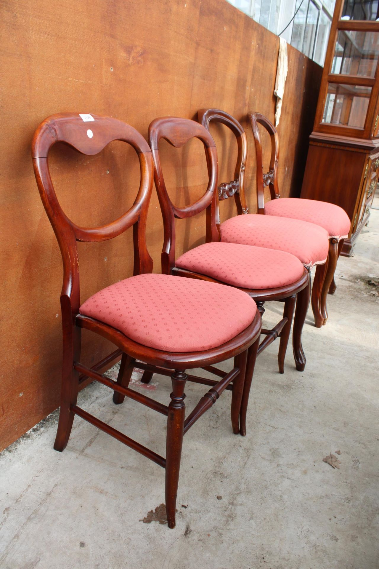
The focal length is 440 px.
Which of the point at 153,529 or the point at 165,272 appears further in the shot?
the point at 165,272

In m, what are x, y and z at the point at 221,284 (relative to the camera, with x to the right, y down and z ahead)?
(0.09, 0.00, 1.30)

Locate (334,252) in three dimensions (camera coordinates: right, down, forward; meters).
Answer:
(0.72, -0.16, 2.17)

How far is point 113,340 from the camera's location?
3.53 feet

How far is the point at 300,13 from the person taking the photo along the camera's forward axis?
3361 mm

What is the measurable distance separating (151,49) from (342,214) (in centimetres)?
133

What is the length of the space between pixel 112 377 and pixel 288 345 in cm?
85

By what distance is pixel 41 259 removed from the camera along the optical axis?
4.16 feet

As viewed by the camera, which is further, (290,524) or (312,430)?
(312,430)

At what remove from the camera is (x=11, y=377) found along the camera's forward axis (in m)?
1.27

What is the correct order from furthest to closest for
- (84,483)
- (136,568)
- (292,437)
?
(292,437), (84,483), (136,568)

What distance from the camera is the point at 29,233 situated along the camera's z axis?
3.93 feet

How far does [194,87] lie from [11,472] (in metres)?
1.53

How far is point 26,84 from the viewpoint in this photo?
108 centimetres

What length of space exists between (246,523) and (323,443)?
17.5 inches

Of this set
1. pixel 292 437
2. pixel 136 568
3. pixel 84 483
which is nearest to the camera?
pixel 136 568

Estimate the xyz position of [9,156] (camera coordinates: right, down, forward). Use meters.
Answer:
(-0.44, -0.31, 1.08)

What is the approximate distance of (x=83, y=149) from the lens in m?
1.12

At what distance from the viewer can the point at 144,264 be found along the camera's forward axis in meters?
1.37

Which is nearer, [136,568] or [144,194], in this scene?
[136,568]

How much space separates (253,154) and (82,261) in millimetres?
1520

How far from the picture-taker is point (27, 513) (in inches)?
44.4

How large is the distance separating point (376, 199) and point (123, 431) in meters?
5.32
